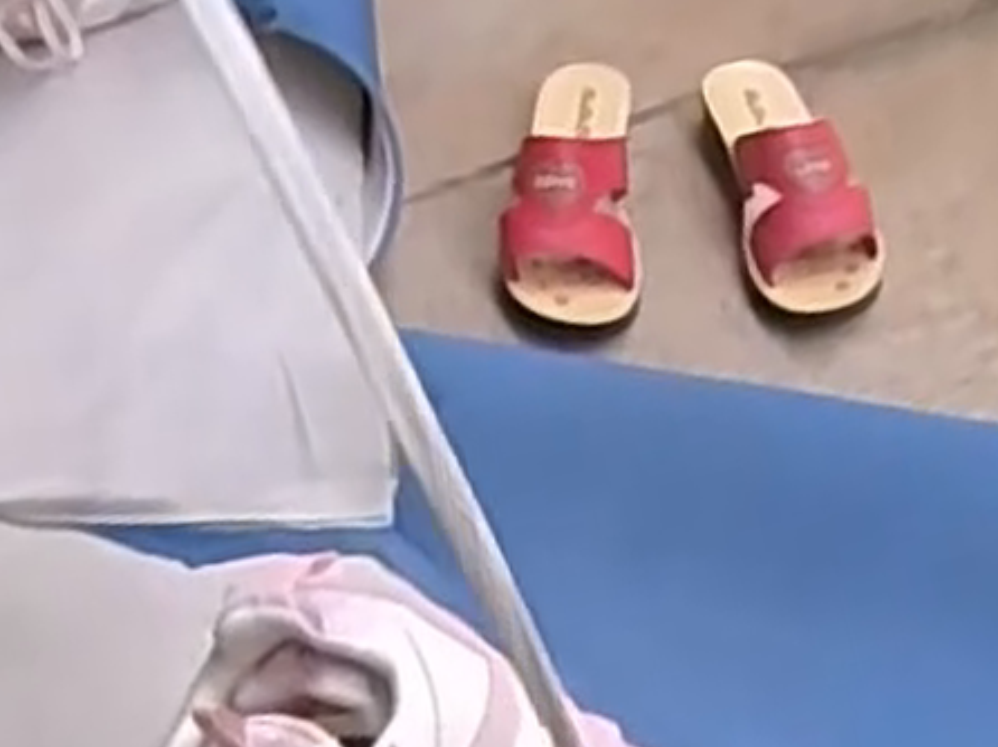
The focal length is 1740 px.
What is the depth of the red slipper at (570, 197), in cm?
113.7
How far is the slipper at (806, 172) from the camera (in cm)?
113.6
